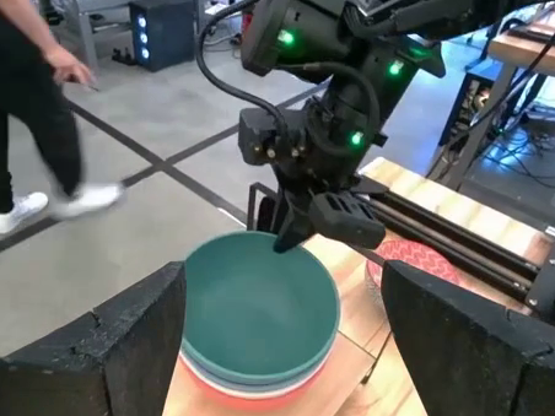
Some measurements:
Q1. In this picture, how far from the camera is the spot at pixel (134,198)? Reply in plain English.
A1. Somewhere near 1.85m.

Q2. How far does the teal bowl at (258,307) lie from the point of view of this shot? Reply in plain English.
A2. I'd estimate 0.40m.

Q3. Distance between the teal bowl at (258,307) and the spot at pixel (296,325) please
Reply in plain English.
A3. It's about 0.04m.

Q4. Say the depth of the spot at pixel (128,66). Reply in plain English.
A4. The depth is 3.13m.

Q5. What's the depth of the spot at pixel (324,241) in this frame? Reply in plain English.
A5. The depth is 0.65m.

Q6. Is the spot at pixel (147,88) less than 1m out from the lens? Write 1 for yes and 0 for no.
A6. 0

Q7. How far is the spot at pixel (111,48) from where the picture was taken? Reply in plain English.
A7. Close to 3.33m.

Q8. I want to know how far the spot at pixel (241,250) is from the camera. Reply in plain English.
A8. Depth: 0.40m.

